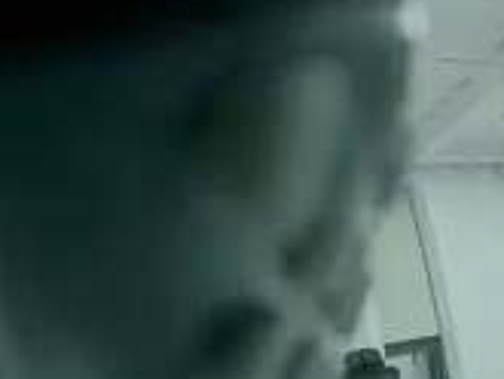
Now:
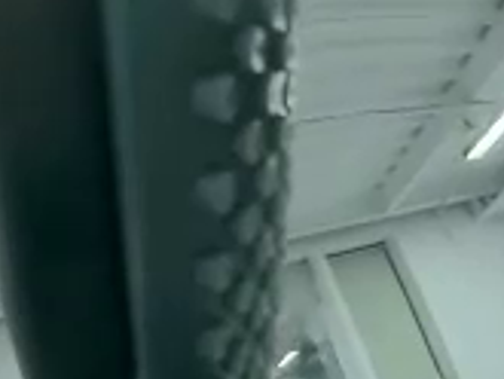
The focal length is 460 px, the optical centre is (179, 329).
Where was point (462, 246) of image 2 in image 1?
[485, 205]
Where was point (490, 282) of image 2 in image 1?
out of view
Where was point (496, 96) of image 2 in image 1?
out of view
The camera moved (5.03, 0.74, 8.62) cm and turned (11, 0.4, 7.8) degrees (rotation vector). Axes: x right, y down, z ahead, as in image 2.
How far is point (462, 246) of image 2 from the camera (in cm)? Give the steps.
Same point in image 1: (485, 205)
Lens distortion: too large to triangulate
Estimated depth ≈ 411.2 cm
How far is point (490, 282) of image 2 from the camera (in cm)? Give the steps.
Same point in image 1: out of view, so can't triangulate
Estimated depth ≈ 399.0 cm
